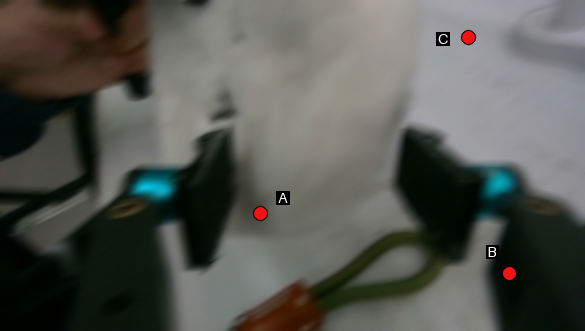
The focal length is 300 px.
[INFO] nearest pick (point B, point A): Point B.
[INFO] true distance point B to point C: 9.5 in.
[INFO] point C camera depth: 9.6 in.
